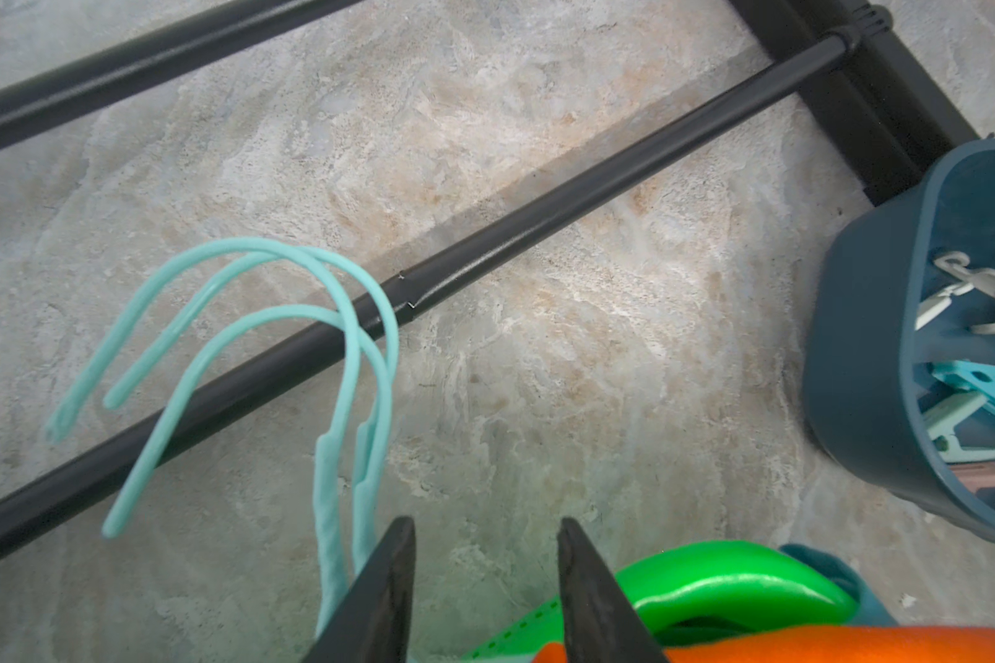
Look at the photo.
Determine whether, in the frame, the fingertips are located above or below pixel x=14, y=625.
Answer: above
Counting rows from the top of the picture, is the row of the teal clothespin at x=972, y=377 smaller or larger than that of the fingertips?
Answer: smaller
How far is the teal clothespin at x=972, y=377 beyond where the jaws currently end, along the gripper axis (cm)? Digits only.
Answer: 11.9
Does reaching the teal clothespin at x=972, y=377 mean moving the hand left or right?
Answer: right
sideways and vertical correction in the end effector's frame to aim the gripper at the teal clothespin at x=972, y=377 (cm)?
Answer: 26.2 to the right / 4.8 down
